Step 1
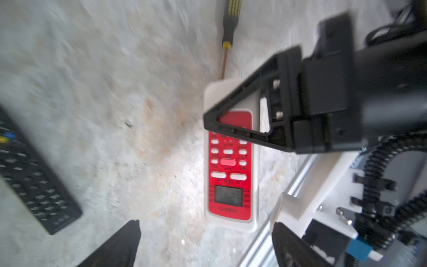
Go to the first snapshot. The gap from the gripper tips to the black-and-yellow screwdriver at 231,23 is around 28.9 cm.
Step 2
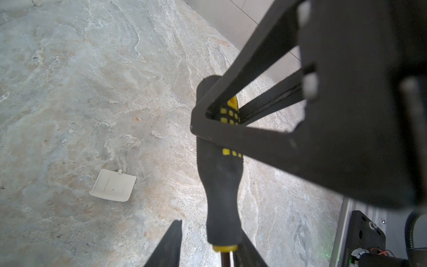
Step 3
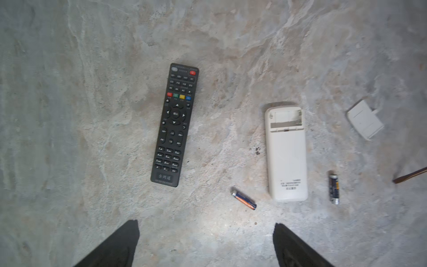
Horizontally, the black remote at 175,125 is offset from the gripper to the left.
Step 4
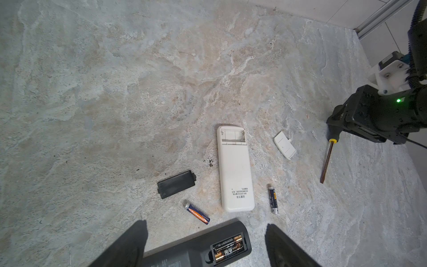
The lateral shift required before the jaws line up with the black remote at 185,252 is 2.6 cm to the left.
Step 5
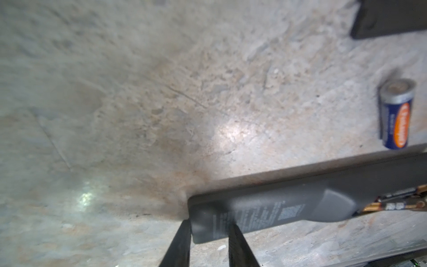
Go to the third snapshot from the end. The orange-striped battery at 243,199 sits 15.7 cm from the gripper's fingertips.
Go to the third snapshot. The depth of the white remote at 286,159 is 22.2 cm.
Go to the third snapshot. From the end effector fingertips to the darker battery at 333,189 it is 23.9 cm.
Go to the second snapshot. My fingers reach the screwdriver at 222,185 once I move 0.9 cm to the right, 3.3 cm up and 0.1 cm back.
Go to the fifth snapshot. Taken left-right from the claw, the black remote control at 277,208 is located 4.4 cm to the right.
